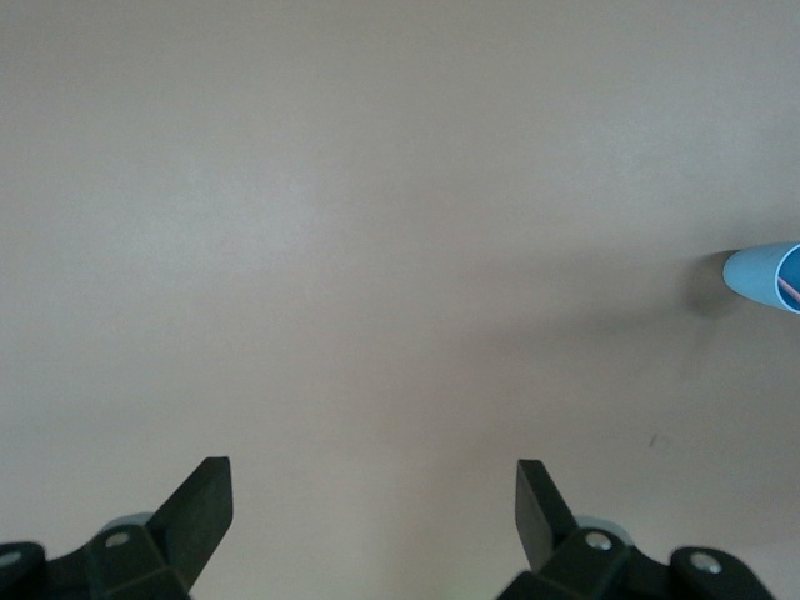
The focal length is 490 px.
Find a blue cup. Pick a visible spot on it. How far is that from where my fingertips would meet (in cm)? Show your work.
Where the fingertips would meet: pixel (373, 488), depth ≈ 16.4 cm
Blue cup: pixel (763, 274), depth ≈ 52.4 cm
Forward = object depth − fingertip depth = 52.4 − 16.4 = 36.0 cm
Right of the fingertips ≈ 40.2 cm
Down from the fingertips ≈ -9.6 cm
Total distance = √(forward² + right² + down²) = √(36.0² + 40.2² + (-9.6)²) = 54.8 cm
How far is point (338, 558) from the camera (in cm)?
66.4
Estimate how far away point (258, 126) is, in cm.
58.1
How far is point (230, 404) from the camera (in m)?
0.632
